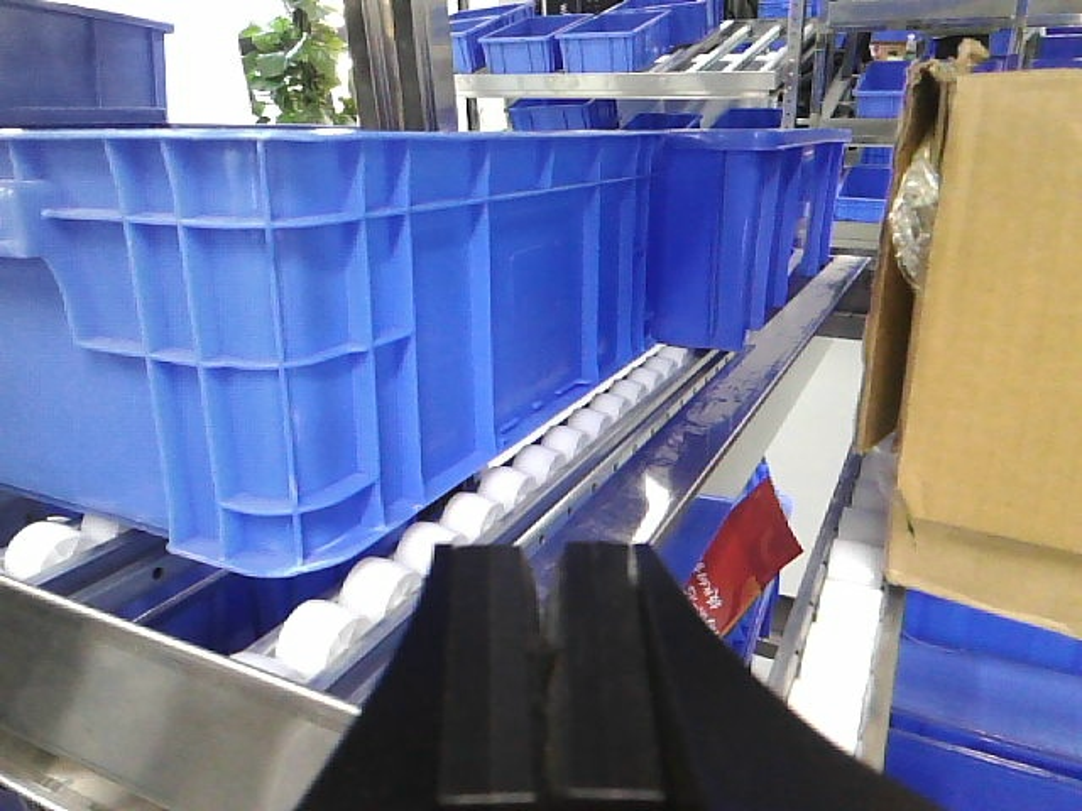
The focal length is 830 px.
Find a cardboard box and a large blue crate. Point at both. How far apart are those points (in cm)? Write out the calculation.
Cardboard box: pixel (974, 359), depth ≈ 29.3 cm
Large blue crate: pixel (276, 333), depth ≈ 29.1 cm
Difference across the image ≈ 24.3 cm
Depth difference = 29.3 - 29.1 = 0.2 cm
Distance = √(difference across the image² + depth difference²) = √(24.3² + 0.2²) = 24.3 cm
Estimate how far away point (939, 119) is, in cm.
29.8
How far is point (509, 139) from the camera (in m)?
0.40
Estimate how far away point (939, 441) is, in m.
0.30
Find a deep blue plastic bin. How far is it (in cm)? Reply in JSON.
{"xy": [76, 66], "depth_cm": 119.2}
